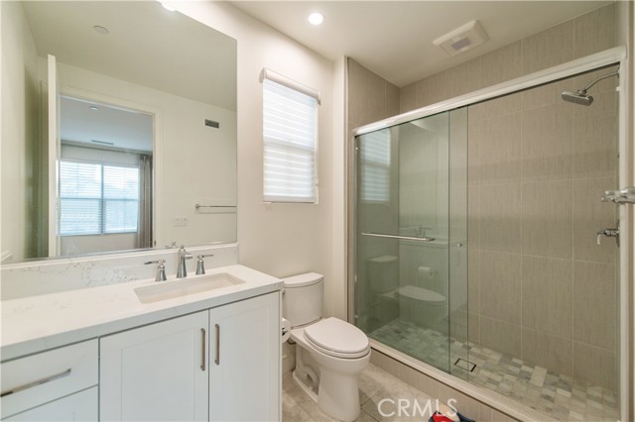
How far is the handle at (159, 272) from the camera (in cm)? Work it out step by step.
Edges: (144, 264), (164, 264)
Physical size ≈ 10.9 cm
Size in pixels = 164 − 144 = 20 px
Focal length ≈ 250 px
Distance = focal length × physical size ÷ size in pixels = 250 × 10.9 ÷ 20 = 136.2 cm
